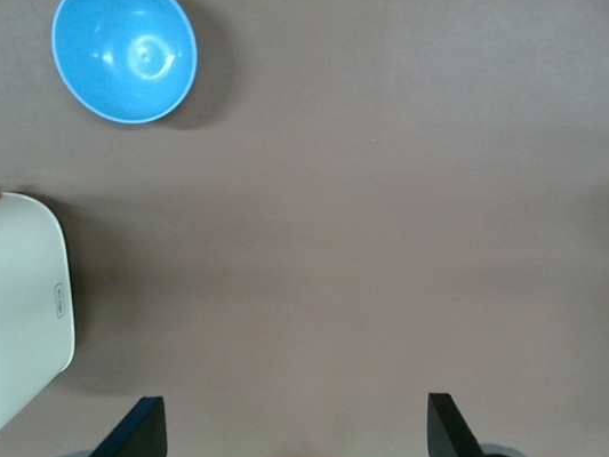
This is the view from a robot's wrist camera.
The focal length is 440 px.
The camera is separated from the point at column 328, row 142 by 50.0 centimeters.
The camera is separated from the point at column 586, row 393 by 58.1 centimeters.
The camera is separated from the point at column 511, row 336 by 56.0 centimeters.
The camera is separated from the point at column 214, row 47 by 47.8 centimeters.
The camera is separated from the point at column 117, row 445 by 11.9 centimeters.
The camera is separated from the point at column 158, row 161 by 51.0 centimeters.
